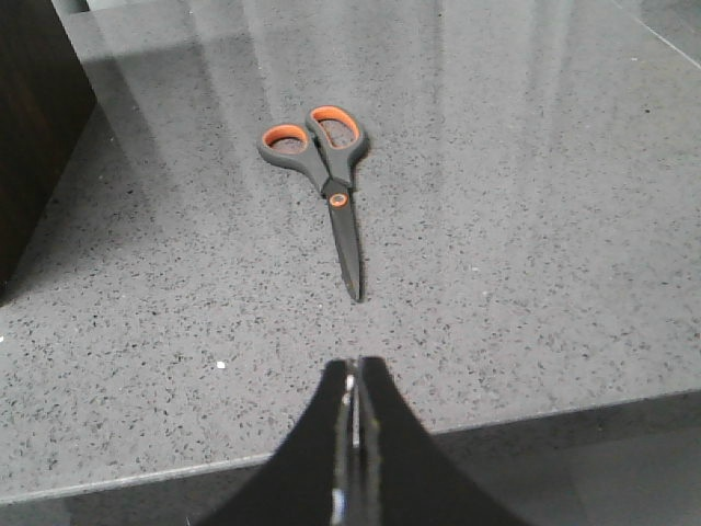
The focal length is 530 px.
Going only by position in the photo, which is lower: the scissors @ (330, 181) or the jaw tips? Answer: The jaw tips are lower in the photo.
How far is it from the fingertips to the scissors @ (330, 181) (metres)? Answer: Distance is 0.256 metres.
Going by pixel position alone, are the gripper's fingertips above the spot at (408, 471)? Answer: Yes.
